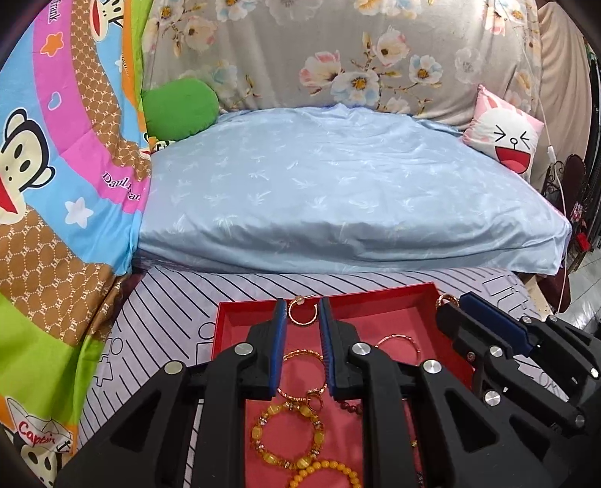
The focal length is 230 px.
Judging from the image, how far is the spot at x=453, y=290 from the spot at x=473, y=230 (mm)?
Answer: Just about 163 mm.
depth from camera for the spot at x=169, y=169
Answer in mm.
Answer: That's 515 mm.
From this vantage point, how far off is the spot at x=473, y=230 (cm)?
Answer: Roughly 35.5 cm.
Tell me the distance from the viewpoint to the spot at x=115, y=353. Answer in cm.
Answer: Maybe 20.9 cm.
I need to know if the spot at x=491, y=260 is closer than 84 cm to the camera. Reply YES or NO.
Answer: YES
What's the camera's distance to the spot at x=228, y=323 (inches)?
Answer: That's 9.3 in.
